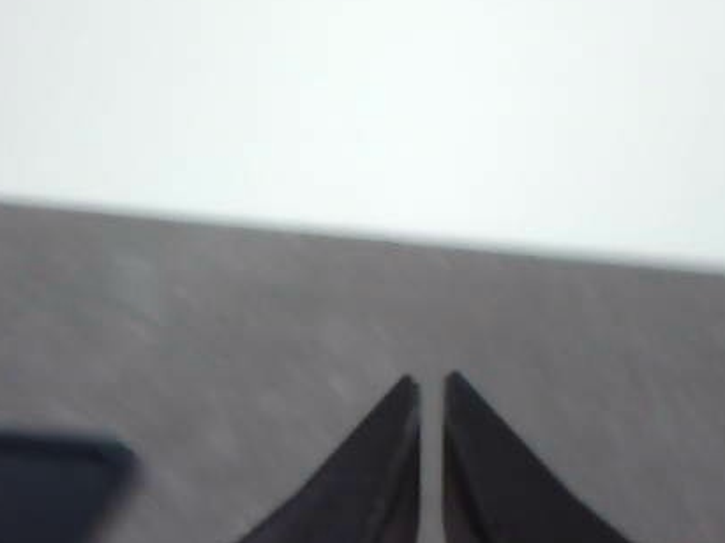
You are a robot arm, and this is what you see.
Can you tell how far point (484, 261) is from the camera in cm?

about 74.9 cm

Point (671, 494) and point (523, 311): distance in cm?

about 22.5 cm

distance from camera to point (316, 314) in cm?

about 63.2 cm

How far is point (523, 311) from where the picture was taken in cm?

about 66.2 cm

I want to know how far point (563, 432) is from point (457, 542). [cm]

about 42.5 cm

